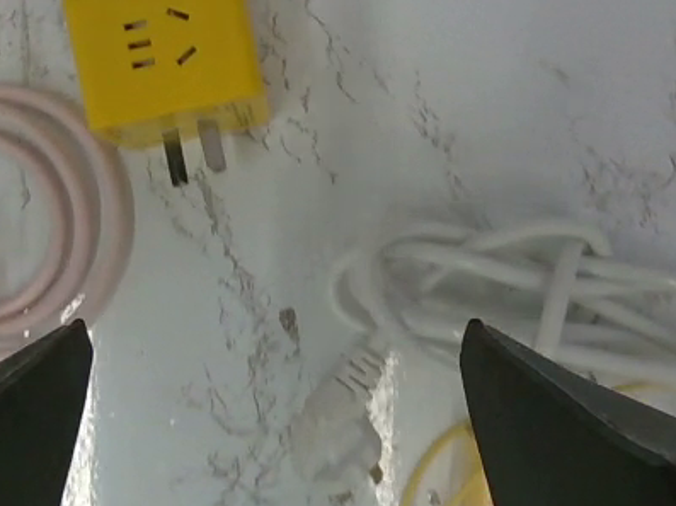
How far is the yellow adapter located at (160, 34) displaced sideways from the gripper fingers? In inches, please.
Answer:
I'd say 1.4 inches to the left.
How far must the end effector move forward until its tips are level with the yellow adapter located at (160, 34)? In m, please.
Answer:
I'd say 0.111 meters.
